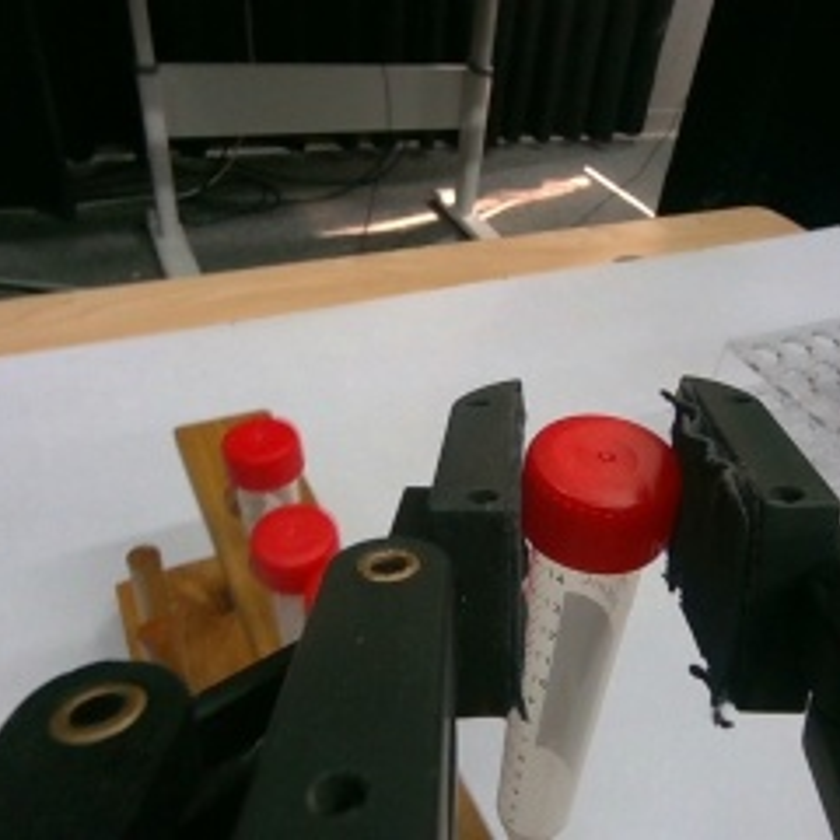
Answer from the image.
If a hook dragged the red cap at pixel (264,442) horizontally until it lined up with the picture's centre, would it move right or left? Answer: right
A sideways reach starts at the red-capped test tube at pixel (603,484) and ends at the red cap at pixel (264,442). Which image direction is that, right or left? Answer: left
Would a stick that only spans the distance from the camera to the red-capped test tube be long enough to touch the red cap at pixel (264,442) from the camera? Answer: no
Of right or left, which half of the picture contains the red-capped test tube? Answer: right
